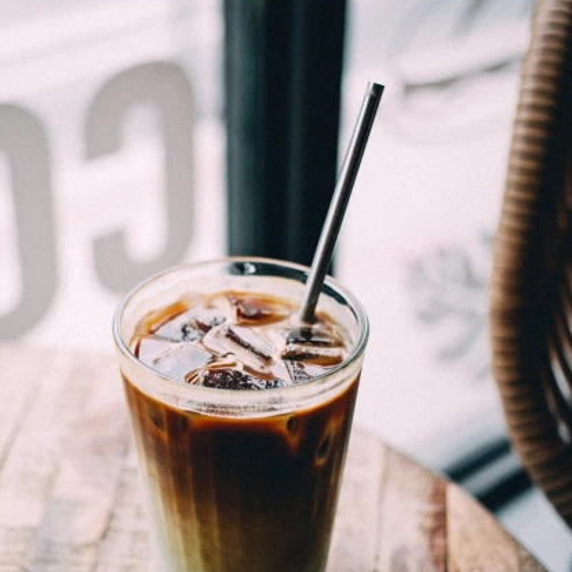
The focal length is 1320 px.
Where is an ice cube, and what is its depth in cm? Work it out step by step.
Position in the image: (233, 379)
Edge pixels: (197, 376), (281, 385)
Apparent span = sqrt((281 - 197)^2 + (385 - 376)^2) = 84 px
True span: about 3.0 cm
Distance from the camera = focal length * true span / apparent span = 1320 * 3.0 / 84 = 47.1 cm
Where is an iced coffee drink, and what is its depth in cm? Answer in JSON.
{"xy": [239, 441], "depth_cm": 46.4}
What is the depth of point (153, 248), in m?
1.044
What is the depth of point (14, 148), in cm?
92.5
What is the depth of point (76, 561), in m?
0.536
